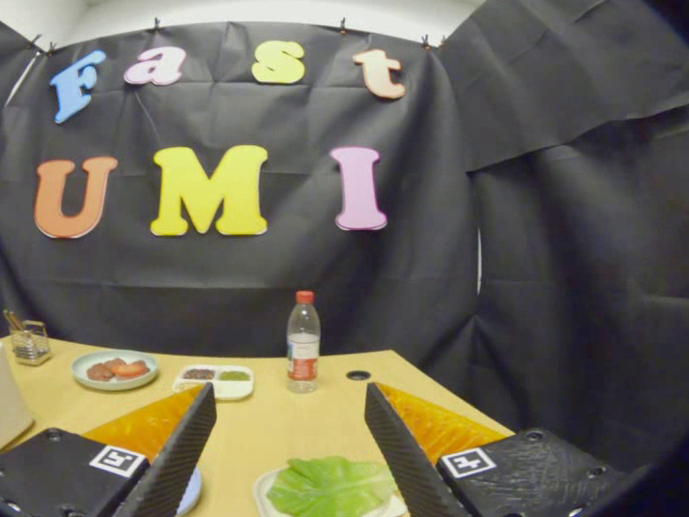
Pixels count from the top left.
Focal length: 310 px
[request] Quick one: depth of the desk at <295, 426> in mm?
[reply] 420 millimeters.
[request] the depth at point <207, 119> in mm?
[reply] 844 millimeters.
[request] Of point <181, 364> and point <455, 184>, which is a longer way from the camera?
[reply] Point <455, 184>.
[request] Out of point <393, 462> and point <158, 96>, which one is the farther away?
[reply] Point <158, 96>.
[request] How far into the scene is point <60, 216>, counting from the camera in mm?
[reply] 677 millimeters.
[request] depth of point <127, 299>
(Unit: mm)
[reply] 755 millimeters.
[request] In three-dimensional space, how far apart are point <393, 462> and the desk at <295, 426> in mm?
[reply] 398 millimeters.
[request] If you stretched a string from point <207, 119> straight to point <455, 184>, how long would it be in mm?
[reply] 873 millimeters.
